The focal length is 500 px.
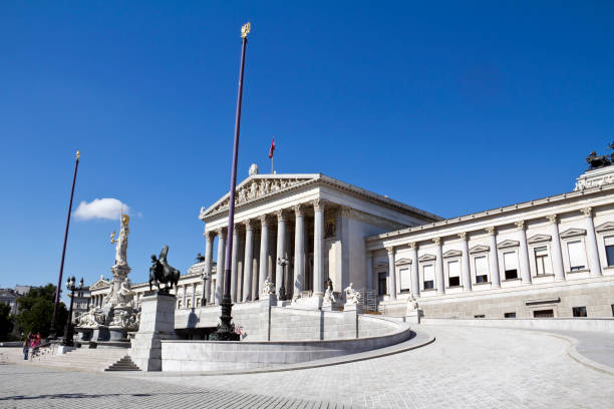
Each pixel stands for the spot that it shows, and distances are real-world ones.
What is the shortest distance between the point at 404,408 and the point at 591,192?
3318 cm

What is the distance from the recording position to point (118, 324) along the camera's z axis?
34.9 metres

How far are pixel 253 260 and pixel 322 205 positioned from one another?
15.3 metres

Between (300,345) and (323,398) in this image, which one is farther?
(300,345)

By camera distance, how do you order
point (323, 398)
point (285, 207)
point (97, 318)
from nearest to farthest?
point (323, 398), point (97, 318), point (285, 207)

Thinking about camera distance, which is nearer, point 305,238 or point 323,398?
point 323,398

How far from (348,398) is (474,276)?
35.1 meters

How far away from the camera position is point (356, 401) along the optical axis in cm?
1172

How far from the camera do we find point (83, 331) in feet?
113

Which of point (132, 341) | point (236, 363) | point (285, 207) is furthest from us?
point (285, 207)

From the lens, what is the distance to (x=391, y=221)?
56.7 metres

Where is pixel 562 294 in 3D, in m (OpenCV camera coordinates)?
(19.27, 6.78, 37.44)

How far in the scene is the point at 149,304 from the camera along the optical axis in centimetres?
2348

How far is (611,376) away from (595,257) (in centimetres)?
2879

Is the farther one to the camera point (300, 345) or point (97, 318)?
point (97, 318)

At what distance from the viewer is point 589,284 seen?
36219 mm

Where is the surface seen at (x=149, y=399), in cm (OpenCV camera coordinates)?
(-389, 483, 1228)

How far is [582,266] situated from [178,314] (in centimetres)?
3620

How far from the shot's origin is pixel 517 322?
27.4 metres

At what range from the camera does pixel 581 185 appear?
5484 cm

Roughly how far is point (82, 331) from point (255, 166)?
101ft

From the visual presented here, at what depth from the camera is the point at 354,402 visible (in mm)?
11633

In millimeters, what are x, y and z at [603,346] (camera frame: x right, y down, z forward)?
(10205, 4887, 17078)
